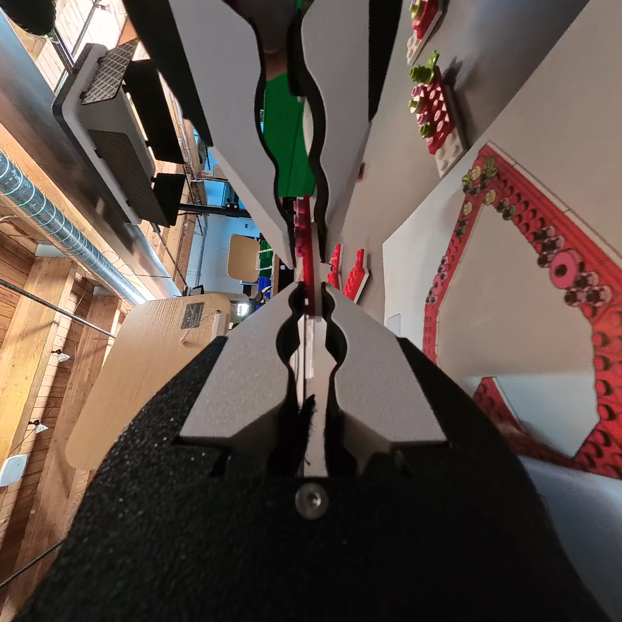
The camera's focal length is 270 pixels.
Give the depth of the spot at (x=137, y=363) relative to the camera. Measure in inches. Return JSON.
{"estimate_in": 20.3}

Between the spot at (x=289, y=2) and the spot at (x=5, y=239), which is nearer the lens? Return JSON.
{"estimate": "spot at (x=289, y=2)"}

camera to the spot at (x=62, y=197) distance pls
Measure in inches. Return JSON.
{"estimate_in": 105.7}

How far is the spot at (x=193, y=361) away from the spot at (x=62, y=197)? Measure in inches. Return JSON.
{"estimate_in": 147.5}

